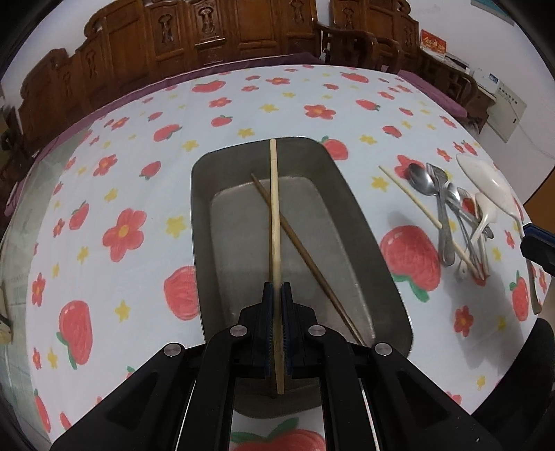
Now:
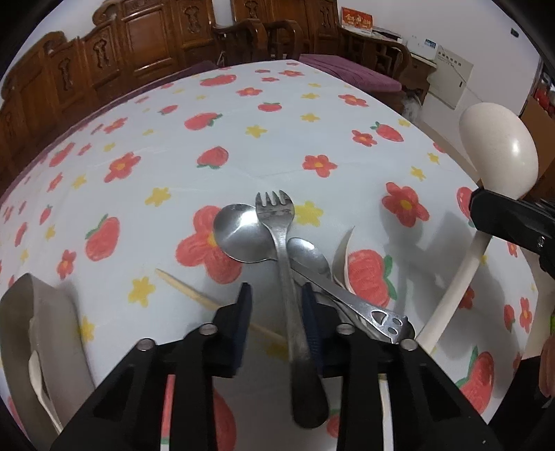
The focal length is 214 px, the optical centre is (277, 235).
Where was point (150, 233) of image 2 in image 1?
[373, 157]
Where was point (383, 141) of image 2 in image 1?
[468, 153]
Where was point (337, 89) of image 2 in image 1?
[437, 110]
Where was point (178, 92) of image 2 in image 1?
[327, 75]
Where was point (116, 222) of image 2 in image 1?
[340, 143]
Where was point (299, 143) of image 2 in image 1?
[431, 140]
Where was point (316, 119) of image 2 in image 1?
[433, 128]
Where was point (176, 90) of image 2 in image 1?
[323, 73]
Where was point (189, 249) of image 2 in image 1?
[401, 171]
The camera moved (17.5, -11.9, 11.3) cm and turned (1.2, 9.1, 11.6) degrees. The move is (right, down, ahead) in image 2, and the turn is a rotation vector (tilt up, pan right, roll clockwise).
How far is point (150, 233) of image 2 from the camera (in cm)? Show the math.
Same point in image 1: (373, 157)
Lens distortion: too large to triangulate
Estimated depth: about 16.1 cm
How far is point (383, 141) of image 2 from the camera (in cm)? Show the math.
Same point in image 1: (468, 153)
Lens distortion: too large to triangulate
Estimated depth: about 24.3 cm
